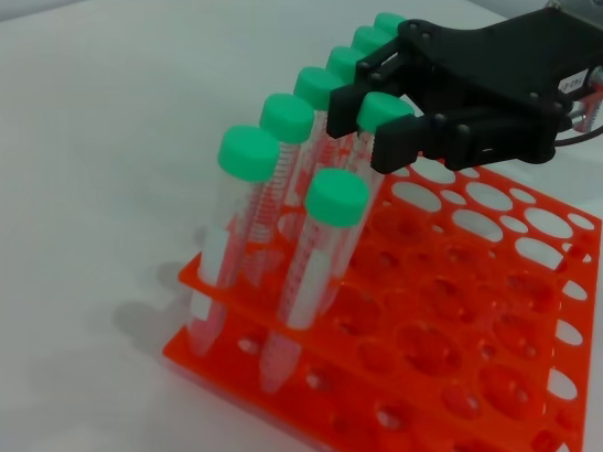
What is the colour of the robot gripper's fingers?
Black

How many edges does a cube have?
Twelve edges

If you stretched a string from the cap seen at (384, 109) straight to point (270, 309), how long would it be?
9.3 cm

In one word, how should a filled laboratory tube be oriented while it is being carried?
Upright

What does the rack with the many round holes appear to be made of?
The rack appears to be made of plastic.

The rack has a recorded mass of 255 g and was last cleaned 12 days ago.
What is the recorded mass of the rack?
255 g

